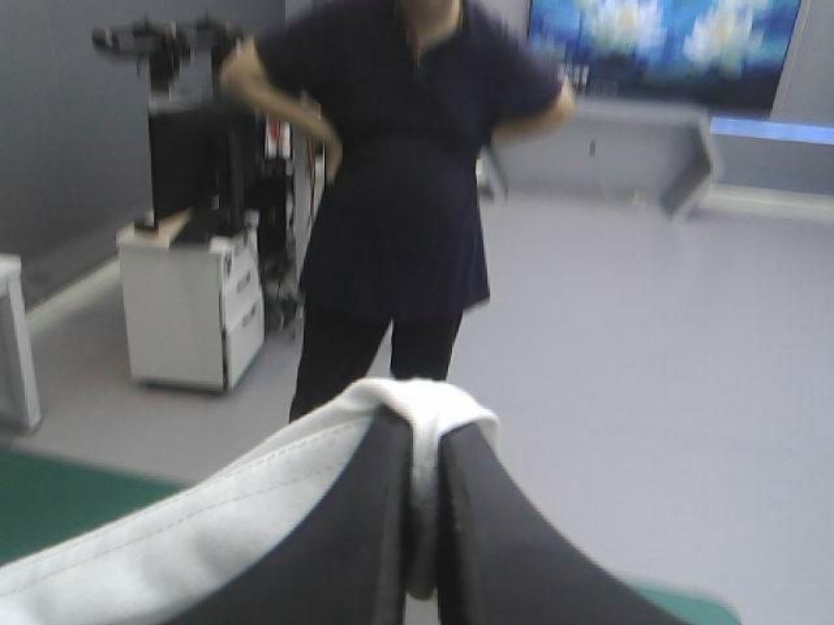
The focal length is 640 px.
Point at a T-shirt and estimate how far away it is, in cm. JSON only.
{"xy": [395, 250], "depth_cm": 116.0}
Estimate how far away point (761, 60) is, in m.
3.09
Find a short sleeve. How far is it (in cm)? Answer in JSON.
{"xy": [296, 51], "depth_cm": 106.6}
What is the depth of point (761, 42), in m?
3.05
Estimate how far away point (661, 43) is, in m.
3.07
